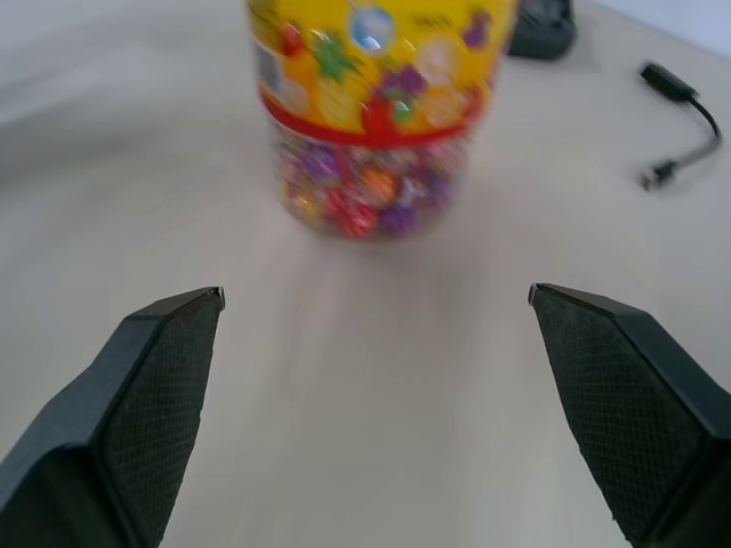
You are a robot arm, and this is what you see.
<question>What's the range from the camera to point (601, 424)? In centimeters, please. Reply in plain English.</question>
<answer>7.5 cm, roughly.</answer>
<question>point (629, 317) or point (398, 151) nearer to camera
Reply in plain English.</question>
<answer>point (629, 317)</answer>
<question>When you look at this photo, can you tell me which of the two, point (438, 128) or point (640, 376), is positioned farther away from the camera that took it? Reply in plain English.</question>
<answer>Point (438, 128) is further away.</answer>
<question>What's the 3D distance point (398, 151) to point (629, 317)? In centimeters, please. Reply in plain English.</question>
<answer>Roughly 16.7 cm in a straight line.</answer>
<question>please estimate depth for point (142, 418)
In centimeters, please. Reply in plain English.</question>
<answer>Close to 6.4 cm.</answer>
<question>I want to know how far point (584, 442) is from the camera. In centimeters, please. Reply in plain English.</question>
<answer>Close to 8.0 cm.</answer>
